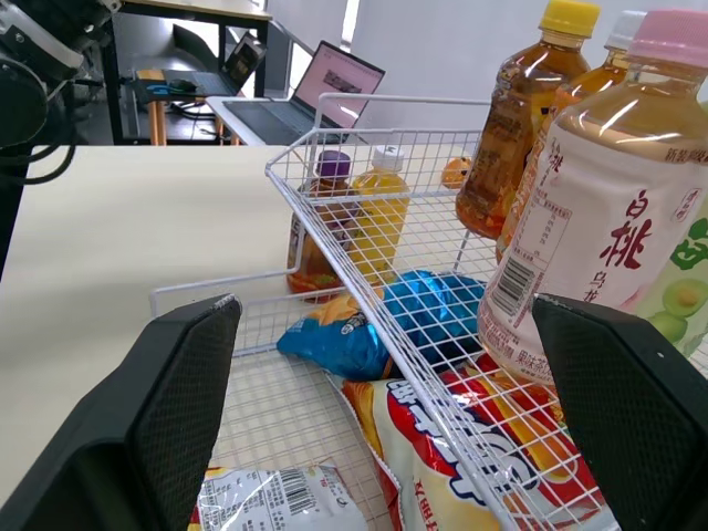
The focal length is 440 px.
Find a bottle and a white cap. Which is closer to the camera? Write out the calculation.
Bottle: at (529, 76), depth: about 25.8 cm
White cap: at (389, 157), depth: about 40.5 cm
Compare the depths: 25.8 < 40.5
Closer to the camera: bottle
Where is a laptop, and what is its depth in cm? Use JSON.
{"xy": [335, 71], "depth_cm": 120.5}
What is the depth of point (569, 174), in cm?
16.4
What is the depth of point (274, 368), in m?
0.368
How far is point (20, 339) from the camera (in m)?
0.348
